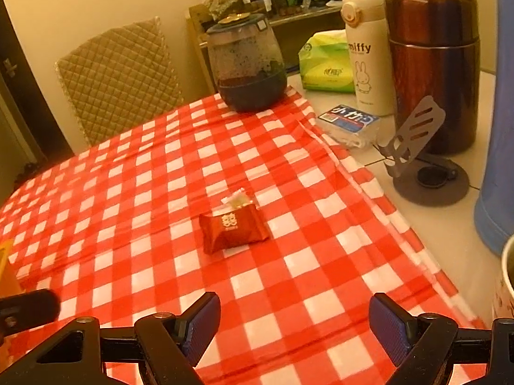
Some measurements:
### From the camera's point of view, which is nearer: the red snack at pixel (241, 226) or the red-checked cloth?
The red snack.

### What's the distance between the red snack at pixel (241, 226) and the red-checked cloth at pixel (103, 230) (m)?
0.224 m.

### Estimate the red snack at pixel (241, 226)'s real width, not how big it looks in the image. In m, please.
0.037 m.

### The length of the red snack at pixel (241, 226) is what (m)?
0.067 m.

